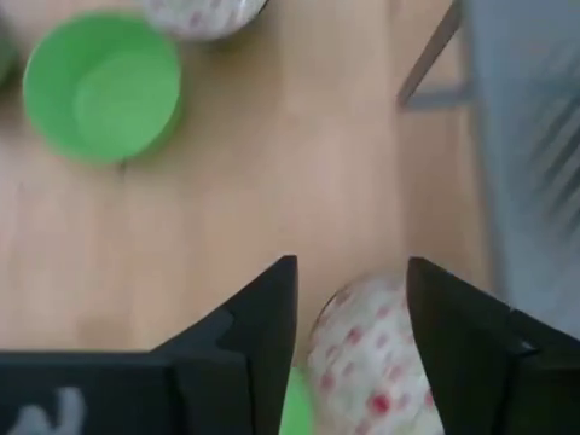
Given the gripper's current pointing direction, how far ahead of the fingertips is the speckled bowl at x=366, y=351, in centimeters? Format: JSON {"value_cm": 16.7}
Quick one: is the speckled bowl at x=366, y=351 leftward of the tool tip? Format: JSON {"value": false}
